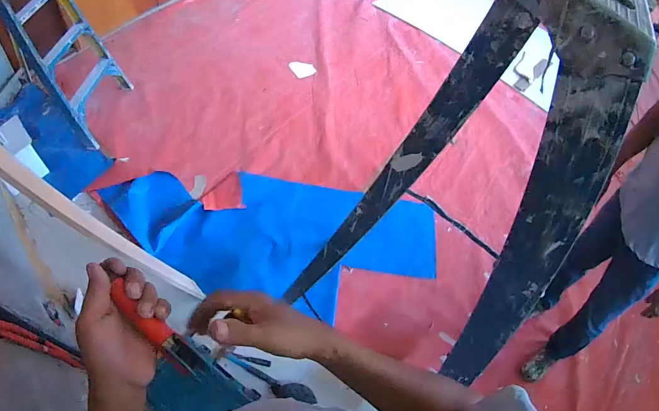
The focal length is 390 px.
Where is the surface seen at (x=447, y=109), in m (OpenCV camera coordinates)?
(0.120, -0.092, 0.367)

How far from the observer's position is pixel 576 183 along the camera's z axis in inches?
12.52

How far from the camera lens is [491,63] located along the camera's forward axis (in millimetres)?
304

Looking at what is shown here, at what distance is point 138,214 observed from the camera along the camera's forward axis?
66.08 inches

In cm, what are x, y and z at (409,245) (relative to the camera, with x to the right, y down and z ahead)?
(36.8, 18.9, 176.1)

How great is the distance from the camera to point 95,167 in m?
1.816

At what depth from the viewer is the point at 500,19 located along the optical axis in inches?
10.73

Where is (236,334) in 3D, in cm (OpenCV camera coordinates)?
(-8.5, 12.7, 35.4)

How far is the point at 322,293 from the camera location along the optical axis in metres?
1.608

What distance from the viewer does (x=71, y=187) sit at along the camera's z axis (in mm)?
1711

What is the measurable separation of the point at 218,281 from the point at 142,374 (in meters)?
1.207

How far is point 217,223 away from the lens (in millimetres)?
1728

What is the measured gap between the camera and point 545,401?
1.468 meters

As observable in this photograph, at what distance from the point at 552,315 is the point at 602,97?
171.3cm
